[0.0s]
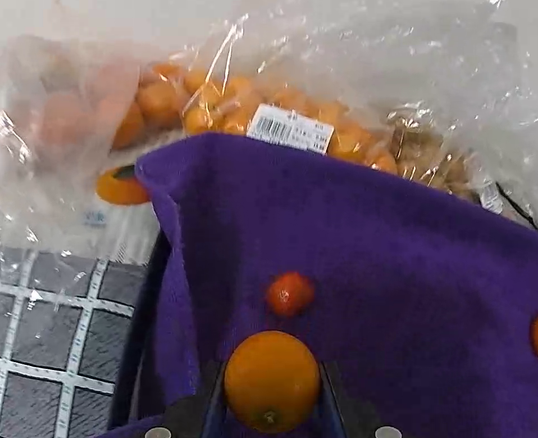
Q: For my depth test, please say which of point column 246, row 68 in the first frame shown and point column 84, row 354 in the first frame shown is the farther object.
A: point column 246, row 68 in the first frame shown
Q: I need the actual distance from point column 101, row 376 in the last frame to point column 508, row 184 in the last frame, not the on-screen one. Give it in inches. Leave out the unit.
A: 12.7
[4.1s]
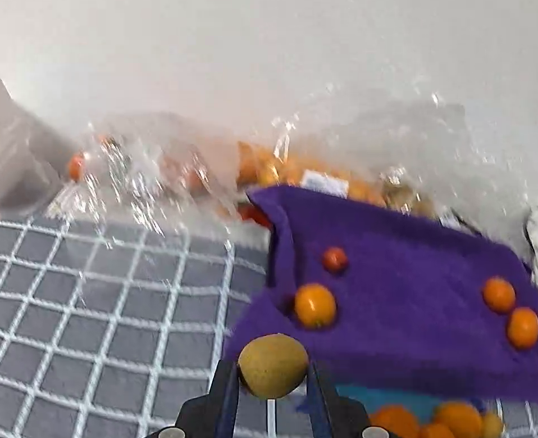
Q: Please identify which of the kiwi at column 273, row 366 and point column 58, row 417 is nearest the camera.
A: kiwi at column 273, row 366
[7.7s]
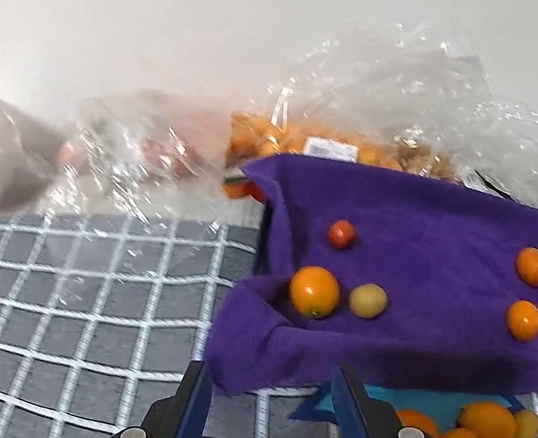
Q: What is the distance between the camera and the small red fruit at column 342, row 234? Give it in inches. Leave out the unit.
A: 10.8
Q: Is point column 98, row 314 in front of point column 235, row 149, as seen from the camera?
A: yes
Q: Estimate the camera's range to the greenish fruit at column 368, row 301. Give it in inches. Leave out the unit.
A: 8.7
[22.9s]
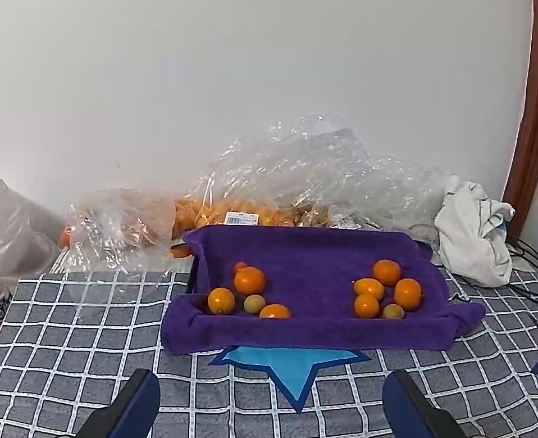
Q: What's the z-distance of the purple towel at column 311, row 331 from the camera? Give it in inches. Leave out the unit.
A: 14.2
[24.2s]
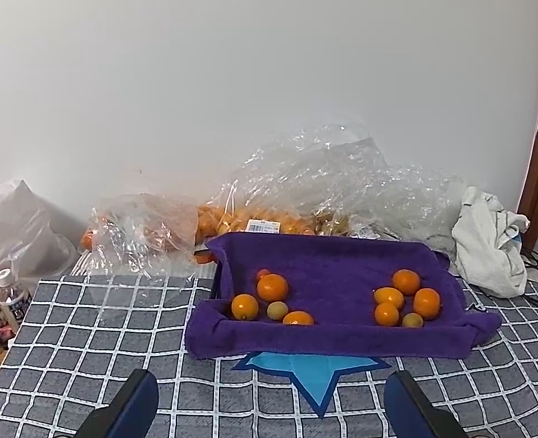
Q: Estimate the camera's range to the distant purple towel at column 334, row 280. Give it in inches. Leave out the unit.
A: 19.4
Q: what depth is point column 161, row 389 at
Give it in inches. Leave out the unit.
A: 12.4
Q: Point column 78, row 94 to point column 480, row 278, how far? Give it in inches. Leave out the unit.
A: 30.8
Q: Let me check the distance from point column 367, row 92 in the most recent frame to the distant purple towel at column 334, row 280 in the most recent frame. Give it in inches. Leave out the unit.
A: 14.2
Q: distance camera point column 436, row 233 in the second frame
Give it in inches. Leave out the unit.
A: 15.3
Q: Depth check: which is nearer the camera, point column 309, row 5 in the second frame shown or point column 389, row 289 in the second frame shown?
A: point column 389, row 289 in the second frame shown
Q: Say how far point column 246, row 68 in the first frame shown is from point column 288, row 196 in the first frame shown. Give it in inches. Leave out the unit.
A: 4.4
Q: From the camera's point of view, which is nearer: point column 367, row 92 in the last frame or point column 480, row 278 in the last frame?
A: point column 480, row 278 in the last frame
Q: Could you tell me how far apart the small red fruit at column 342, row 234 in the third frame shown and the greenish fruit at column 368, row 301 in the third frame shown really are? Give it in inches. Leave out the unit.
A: 2.7
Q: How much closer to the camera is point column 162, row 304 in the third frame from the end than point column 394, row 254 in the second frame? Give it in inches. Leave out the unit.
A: 5.6
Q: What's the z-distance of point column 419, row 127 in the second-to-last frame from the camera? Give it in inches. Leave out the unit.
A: 25.1
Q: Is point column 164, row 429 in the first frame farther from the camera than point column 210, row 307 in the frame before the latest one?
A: no
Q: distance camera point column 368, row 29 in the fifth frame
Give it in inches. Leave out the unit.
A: 21.6
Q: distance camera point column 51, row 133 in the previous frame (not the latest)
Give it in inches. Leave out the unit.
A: 22.7
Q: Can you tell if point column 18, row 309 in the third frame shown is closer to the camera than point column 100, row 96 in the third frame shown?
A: yes
